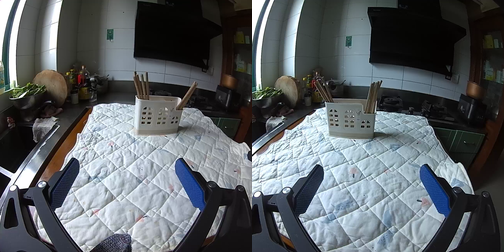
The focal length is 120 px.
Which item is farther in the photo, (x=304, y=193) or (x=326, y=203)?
(x=326, y=203)

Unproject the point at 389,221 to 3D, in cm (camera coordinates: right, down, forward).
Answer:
(2.7, 19.3, 18.4)

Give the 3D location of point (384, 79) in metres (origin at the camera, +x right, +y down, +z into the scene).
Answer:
(0.072, -0.504, 1.218)

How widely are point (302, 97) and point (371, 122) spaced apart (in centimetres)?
79.4

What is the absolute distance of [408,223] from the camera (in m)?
0.180

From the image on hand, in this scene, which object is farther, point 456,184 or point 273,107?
point 273,107

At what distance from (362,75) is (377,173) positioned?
3.754ft

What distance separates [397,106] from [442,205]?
0.969 m

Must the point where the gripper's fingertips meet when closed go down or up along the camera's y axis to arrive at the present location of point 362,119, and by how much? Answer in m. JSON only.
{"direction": "up", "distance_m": 0.066}

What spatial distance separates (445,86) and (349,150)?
129.6 cm

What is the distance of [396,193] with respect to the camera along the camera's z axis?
0.837 feet

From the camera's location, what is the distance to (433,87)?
3.911 feet

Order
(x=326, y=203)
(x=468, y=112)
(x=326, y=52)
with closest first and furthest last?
(x=326, y=203) → (x=468, y=112) → (x=326, y=52)

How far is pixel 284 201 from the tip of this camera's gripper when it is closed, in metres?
0.096

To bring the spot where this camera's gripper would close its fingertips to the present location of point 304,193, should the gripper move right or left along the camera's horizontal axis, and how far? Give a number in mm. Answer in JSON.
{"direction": "left", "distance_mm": 46}

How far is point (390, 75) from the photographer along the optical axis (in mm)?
1191

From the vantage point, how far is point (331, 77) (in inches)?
48.85

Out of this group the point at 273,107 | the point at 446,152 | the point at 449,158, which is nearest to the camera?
the point at 449,158

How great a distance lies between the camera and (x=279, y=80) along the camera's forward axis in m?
0.704

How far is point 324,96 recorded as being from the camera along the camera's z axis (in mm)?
388

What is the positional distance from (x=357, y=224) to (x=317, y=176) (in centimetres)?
16.9

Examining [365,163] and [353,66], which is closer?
[365,163]

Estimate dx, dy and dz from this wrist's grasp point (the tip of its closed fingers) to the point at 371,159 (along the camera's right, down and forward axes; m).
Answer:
(-0.014, 0.062, 0.235)

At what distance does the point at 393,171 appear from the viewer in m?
0.325

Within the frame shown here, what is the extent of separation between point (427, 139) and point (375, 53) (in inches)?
38.63

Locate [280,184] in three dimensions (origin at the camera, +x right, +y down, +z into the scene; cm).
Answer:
(-26.0, 15.6, 20.9)

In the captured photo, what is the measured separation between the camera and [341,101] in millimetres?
460
